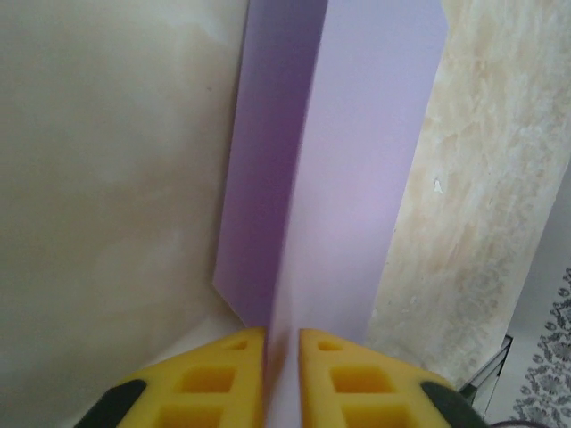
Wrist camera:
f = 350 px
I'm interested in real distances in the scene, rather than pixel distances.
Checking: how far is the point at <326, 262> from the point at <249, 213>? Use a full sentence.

The 3D distance between the point at <326, 262> and the point at <249, 213> comes to 2.8 cm.

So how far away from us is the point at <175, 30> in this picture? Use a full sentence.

The point at <175, 30> appears at a camera distance of 7.4 cm.

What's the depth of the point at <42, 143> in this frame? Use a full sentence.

The z-distance from the camera to the point at <42, 143> is 6.4 cm.

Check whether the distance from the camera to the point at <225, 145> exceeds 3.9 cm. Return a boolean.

True

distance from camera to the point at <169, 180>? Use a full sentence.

From the viewpoint of this photo, the point at <169, 180> is 8.3 cm away.

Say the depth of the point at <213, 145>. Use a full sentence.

Measured from the camera, the point at <213, 145> is 8.9 cm away.

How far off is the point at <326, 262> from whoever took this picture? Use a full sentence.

In camera coordinates, the point at <326, 262> has a depth of 9.9 cm.

